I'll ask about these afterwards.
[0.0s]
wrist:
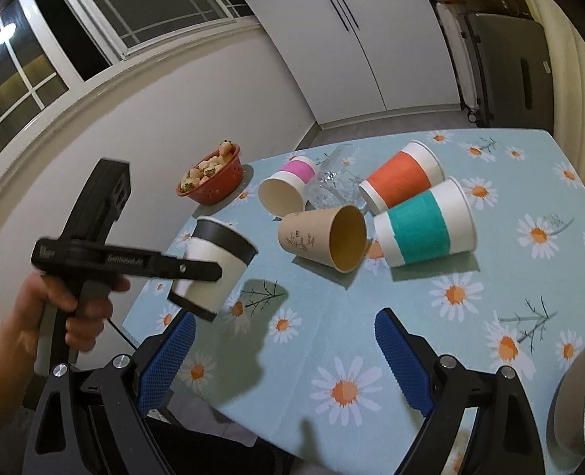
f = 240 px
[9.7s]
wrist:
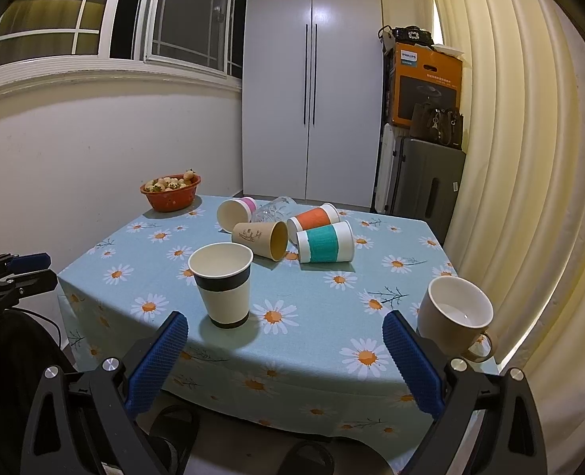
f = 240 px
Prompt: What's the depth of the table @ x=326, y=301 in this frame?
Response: The table @ x=326, y=301 sits about 0.346m away.

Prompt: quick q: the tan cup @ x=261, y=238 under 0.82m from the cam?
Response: yes

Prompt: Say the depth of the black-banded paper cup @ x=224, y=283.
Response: Depth: 0.248m.

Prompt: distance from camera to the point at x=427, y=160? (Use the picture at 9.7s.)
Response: 1.080m or so.

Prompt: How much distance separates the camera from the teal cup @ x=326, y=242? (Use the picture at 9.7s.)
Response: That's 0.404m.

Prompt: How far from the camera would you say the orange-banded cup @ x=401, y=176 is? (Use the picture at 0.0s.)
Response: Roughly 0.244m.

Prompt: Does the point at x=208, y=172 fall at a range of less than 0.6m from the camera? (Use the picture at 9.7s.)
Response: no

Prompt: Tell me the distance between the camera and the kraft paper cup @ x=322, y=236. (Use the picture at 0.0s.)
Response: It's 0.234m away.

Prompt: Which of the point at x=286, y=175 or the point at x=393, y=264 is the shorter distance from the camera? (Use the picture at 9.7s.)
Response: The point at x=393, y=264, I think.

